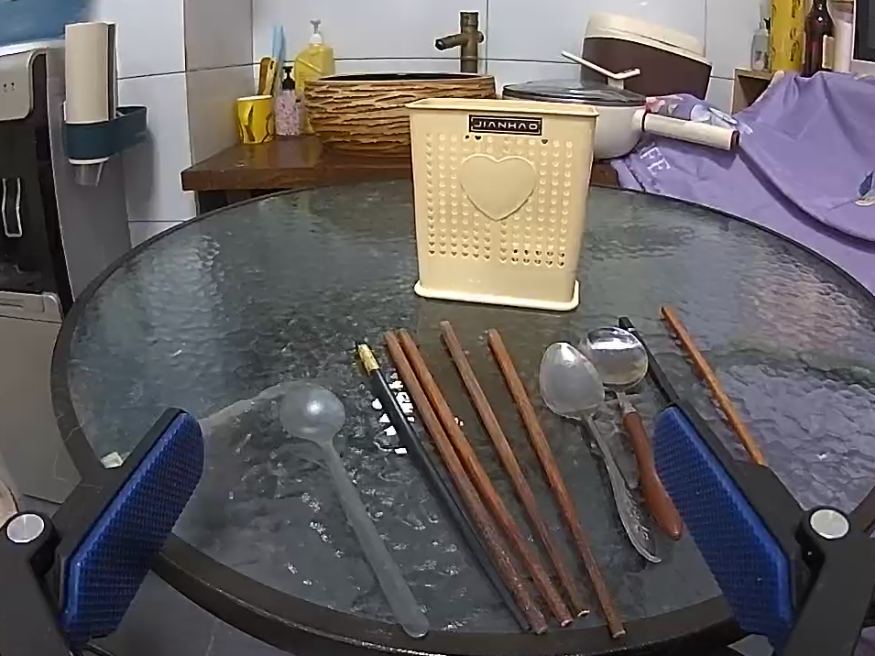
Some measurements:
**Check which of the wooden-handled spoon @ 617,360 and the cream perforated utensil holder @ 496,202 is farther from the camera.**
The cream perforated utensil holder

**Would the cream perforated utensil holder @ 496,202 go between two walls 21cm apart?**
Yep

**What's the length of the vector from the metal spoon @ 567,392 to the wooden-handled spoon @ 617,360?**
4.5cm

